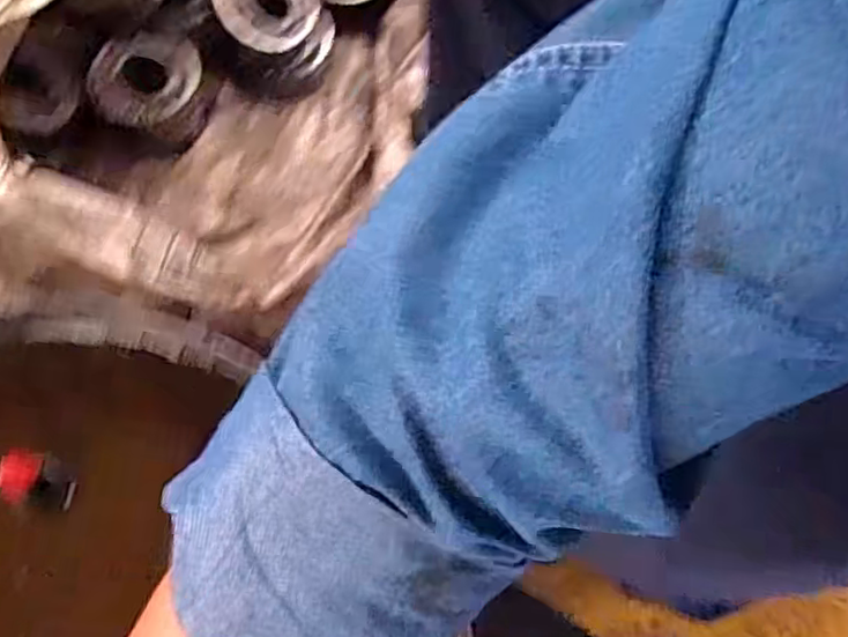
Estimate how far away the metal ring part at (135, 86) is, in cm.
79.4
